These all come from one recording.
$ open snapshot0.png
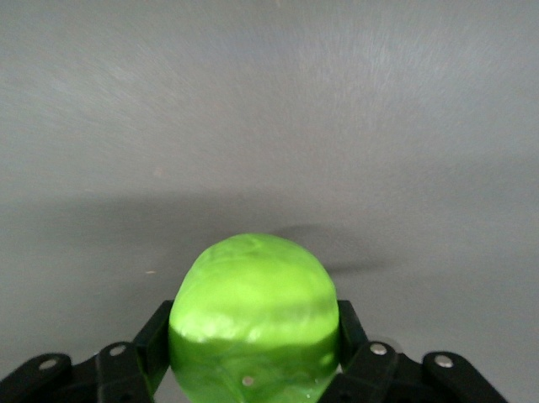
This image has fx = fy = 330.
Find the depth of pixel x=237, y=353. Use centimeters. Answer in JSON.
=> {"result_cm": 10.5}
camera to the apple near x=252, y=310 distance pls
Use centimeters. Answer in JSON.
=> {"result_cm": 10.8}
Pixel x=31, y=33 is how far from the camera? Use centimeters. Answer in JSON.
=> {"result_cm": 16.4}
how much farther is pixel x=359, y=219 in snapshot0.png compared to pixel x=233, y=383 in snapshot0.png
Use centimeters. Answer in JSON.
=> {"result_cm": 7.9}
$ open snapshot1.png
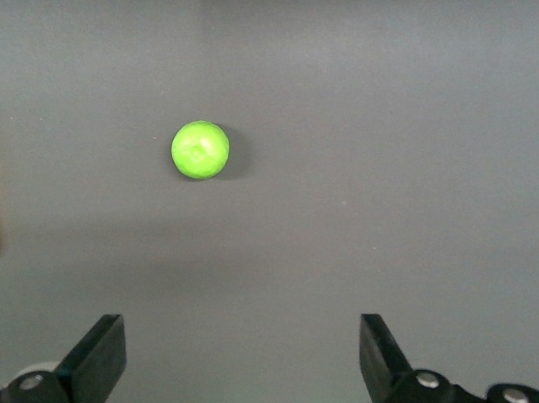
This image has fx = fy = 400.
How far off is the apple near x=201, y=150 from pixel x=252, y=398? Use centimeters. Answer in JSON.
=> {"result_cm": 43.2}
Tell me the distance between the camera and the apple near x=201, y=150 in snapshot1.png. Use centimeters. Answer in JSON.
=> {"result_cm": 50.1}
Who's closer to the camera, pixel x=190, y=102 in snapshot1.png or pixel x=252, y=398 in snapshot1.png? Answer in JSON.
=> {"result": "pixel x=190, y=102 in snapshot1.png"}
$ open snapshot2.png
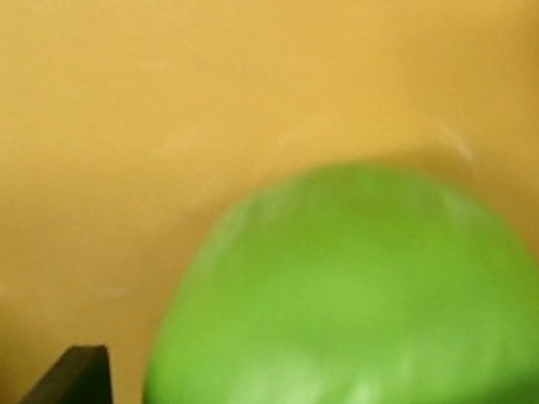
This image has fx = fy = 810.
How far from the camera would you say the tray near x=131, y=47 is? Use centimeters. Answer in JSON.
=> {"result_cm": 17.5}
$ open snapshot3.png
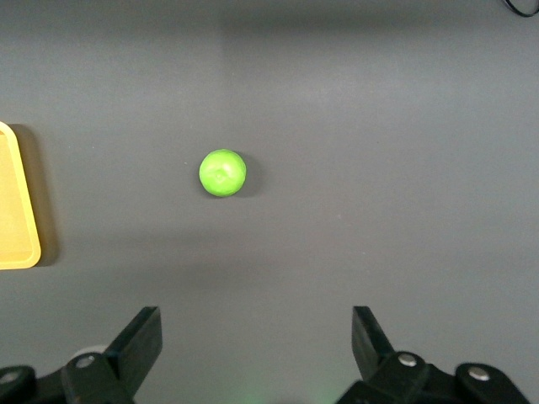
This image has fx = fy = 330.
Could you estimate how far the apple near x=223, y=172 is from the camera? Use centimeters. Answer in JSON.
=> {"result_cm": 50.6}
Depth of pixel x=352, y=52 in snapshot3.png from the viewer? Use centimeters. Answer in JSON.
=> {"result_cm": 53.4}
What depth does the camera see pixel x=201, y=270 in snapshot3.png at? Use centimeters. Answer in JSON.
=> {"result_cm": 61.5}
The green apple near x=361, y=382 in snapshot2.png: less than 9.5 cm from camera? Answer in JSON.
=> {"result": false}
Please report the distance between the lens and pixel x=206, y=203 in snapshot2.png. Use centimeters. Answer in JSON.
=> {"result_cm": 18.3}
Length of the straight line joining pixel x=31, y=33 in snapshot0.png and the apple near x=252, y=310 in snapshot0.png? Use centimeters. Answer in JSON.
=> {"result_cm": 17.8}
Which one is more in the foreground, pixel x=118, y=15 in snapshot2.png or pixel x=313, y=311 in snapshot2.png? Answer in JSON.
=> {"result": "pixel x=313, y=311 in snapshot2.png"}
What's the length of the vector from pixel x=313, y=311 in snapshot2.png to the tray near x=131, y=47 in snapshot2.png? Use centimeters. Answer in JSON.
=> {"result_cm": 7.8}
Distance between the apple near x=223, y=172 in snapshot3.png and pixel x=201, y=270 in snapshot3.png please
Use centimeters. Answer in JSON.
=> {"result_cm": 21.4}
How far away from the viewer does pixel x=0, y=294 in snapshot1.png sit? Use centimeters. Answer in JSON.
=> {"result_cm": 62.0}
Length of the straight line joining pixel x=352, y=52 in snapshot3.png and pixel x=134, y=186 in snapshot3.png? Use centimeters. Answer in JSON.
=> {"result_cm": 43.8}
